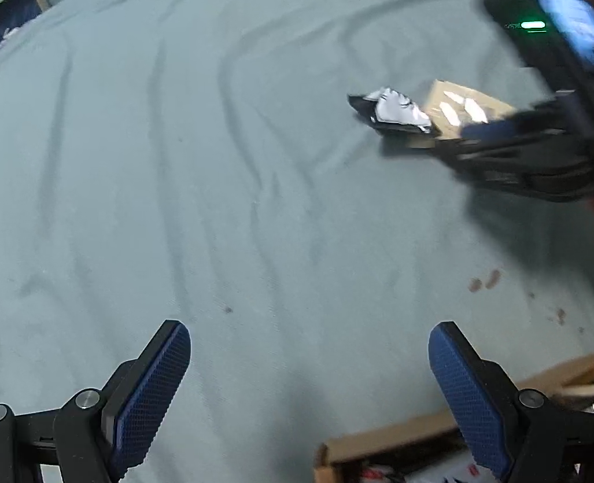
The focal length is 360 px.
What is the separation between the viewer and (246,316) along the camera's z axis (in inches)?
8.85

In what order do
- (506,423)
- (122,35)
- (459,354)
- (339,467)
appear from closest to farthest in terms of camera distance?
(506,423), (459,354), (339,467), (122,35)

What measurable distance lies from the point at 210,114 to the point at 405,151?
6.90 inches

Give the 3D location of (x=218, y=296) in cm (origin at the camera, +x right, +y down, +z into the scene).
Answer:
(-5.2, 3.7, 23.2)

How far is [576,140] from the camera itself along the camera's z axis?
11.8 centimetres

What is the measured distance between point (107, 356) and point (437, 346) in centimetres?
21.6

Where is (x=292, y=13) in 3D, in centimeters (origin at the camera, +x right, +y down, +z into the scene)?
(-0.8, -27.6, 37.0)

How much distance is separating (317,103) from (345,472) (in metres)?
0.278

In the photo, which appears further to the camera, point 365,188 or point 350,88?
point 350,88

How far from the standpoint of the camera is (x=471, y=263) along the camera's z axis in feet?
0.732

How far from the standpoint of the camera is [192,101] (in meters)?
0.316

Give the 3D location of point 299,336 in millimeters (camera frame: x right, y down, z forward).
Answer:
(1, 59, 217)

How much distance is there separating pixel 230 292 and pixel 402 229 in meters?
0.124

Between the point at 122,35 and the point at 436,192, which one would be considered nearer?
the point at 436,192

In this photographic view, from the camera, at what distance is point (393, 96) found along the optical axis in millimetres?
249

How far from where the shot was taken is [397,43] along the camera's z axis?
32.4 cm

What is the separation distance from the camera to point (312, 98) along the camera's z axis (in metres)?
0.300

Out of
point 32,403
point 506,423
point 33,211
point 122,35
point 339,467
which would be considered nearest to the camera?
point 506,423

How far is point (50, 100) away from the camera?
0.367 m

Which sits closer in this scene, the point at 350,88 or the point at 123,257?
the point at 123,257

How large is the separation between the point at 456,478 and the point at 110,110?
16.49 inches

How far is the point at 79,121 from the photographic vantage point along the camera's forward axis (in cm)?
33.3

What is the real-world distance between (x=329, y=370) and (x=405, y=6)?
0.411 m
